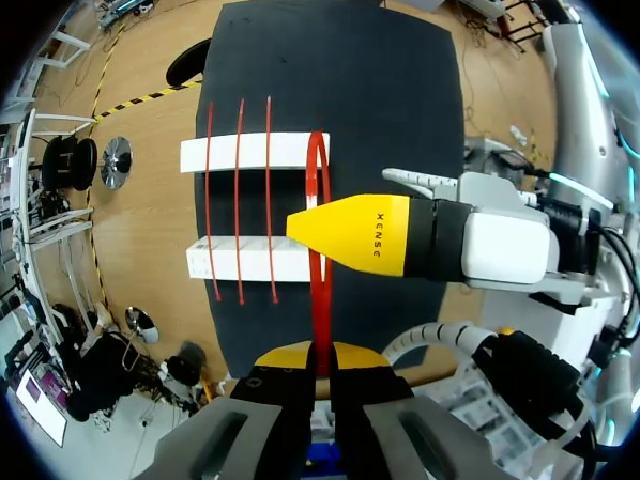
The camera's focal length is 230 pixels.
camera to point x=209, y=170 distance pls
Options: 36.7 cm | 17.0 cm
36.7 cm
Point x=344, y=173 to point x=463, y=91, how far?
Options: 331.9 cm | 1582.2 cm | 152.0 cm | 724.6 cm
152.0 cm
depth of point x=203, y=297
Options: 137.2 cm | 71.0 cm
137.2 cm
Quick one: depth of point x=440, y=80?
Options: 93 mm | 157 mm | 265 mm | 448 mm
448 mm
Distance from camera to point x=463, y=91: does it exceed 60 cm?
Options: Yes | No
Yes
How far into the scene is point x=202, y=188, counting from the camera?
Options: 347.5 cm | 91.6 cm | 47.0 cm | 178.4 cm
47.0 cm
